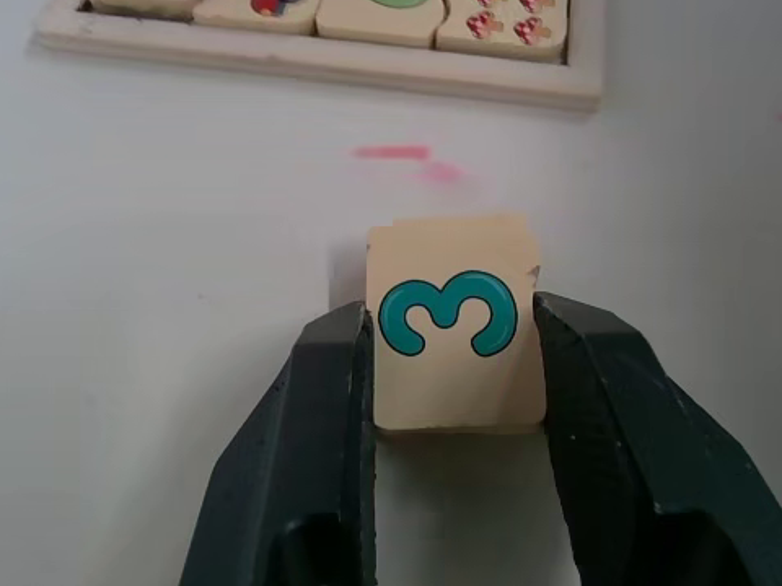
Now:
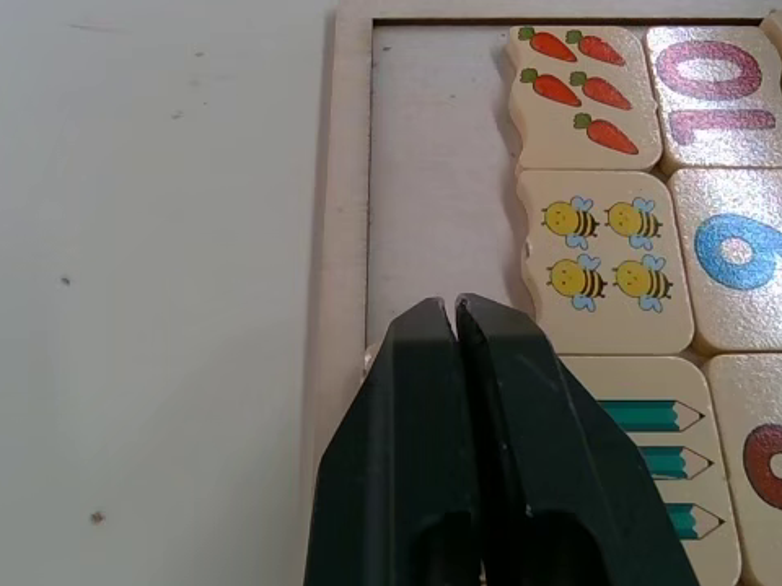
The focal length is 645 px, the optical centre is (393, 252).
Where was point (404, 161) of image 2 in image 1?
out of view
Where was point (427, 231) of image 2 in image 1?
out of view
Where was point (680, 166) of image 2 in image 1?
out of view
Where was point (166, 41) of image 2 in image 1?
out of view
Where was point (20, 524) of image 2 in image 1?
out of view
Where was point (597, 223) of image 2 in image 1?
out of view
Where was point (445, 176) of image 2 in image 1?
out of view
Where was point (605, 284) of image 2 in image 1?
out of view
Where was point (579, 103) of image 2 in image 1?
out of view
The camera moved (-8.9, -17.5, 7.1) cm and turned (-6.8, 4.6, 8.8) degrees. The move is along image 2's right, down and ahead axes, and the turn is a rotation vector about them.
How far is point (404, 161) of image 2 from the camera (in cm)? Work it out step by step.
Match in image 1: out of view, so can't triangulate
Depth by eye ≈ 12.6 cm
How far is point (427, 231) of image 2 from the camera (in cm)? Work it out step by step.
Match in image 1: out of view, so can't triangulate
Depth by eye ≈ 11.9 cm
